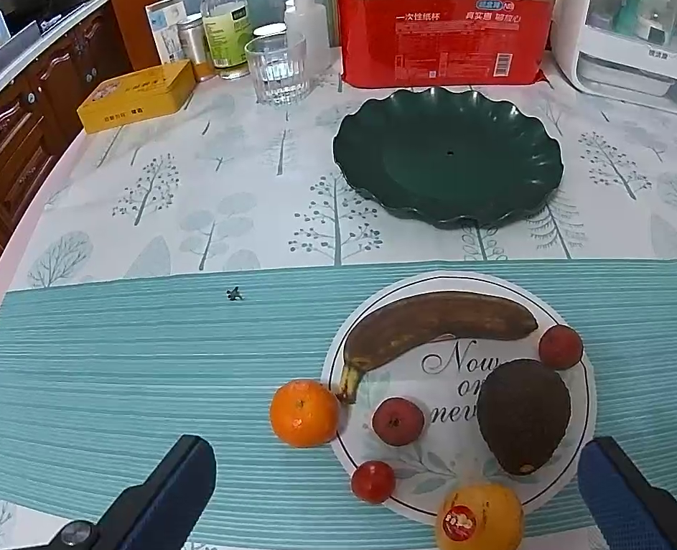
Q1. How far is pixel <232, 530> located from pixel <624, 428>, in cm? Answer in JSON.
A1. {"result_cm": 28.8}

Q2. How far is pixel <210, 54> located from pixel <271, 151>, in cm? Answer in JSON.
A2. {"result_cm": 28.9}

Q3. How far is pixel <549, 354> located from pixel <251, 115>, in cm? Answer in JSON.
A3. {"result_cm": 47.4}

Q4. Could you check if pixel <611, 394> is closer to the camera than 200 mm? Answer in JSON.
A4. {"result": false}

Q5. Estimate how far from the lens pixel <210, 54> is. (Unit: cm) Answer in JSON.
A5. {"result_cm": 64.0}

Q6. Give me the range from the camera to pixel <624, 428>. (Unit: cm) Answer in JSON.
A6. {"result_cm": 25.9}

